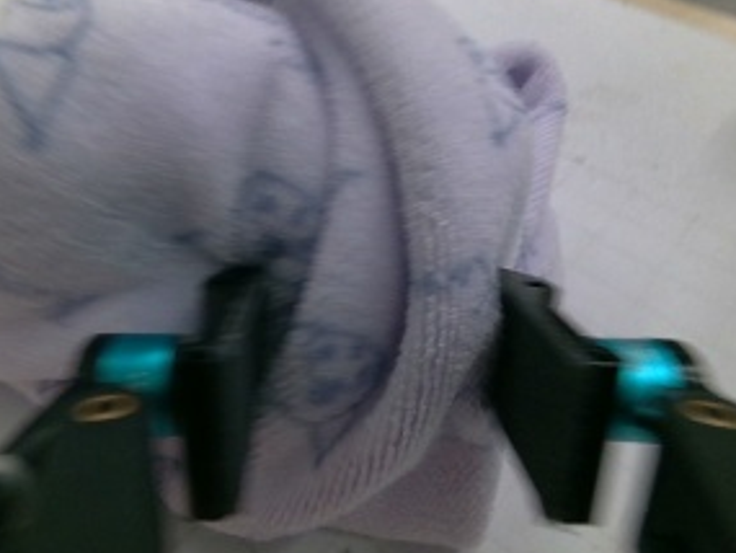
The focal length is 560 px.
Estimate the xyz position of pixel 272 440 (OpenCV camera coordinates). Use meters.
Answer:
(-0.015, 0.026, 0.088)

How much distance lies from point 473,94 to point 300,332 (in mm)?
49

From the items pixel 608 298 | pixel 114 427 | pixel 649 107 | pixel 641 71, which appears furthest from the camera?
pixel 641 71

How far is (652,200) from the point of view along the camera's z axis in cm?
24.1

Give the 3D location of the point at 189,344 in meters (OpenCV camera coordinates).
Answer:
(-0.024, 0.009, 0.074)

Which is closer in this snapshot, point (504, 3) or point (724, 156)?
point (724, 156)

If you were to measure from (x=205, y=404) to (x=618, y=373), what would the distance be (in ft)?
0.172

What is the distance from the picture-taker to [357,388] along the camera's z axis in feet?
0.292

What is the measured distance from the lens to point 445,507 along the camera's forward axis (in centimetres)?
10.3

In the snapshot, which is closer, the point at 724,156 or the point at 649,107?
the point at 724,156

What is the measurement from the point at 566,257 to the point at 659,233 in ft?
0.150

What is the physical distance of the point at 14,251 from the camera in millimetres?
85

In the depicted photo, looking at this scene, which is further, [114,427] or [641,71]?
[641,71]

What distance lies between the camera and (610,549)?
0.448ft

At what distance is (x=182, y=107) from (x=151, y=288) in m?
0.030

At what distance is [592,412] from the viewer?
0.072 meters

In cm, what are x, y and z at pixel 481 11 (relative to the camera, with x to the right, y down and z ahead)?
(7.0, -16.6, 36.0)

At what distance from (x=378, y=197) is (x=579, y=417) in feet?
0.141

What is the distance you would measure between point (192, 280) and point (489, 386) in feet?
0.174

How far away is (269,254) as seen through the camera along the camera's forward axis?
94mm

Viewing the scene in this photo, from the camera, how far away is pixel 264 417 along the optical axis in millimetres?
87

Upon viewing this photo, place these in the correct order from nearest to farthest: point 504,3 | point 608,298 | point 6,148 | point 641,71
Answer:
point 6,148 → point 608,298 → point 641,71 → point 504,3

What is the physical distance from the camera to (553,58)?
0.325 meters
